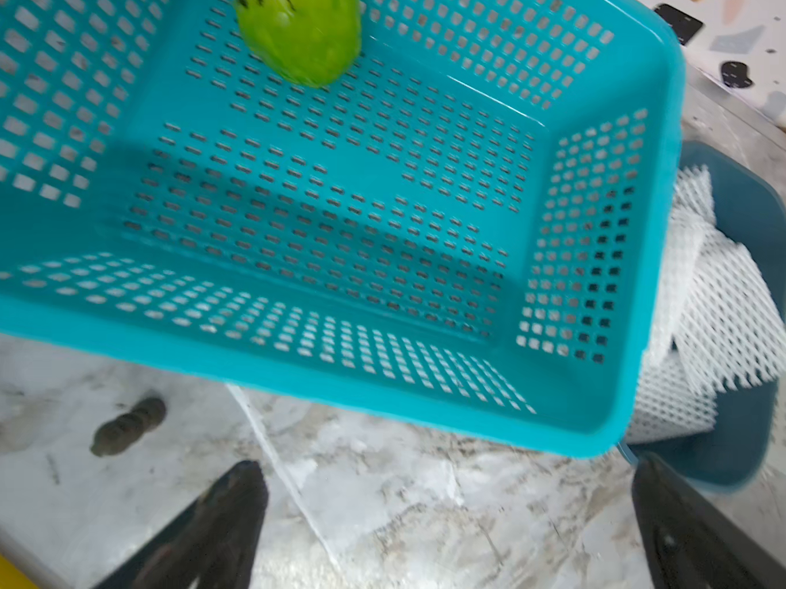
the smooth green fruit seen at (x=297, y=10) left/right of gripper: left
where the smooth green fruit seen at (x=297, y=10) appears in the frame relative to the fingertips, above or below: above
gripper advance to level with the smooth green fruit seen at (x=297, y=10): 18.4 centimeters
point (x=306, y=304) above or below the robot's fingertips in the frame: above
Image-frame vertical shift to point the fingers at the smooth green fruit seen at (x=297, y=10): up
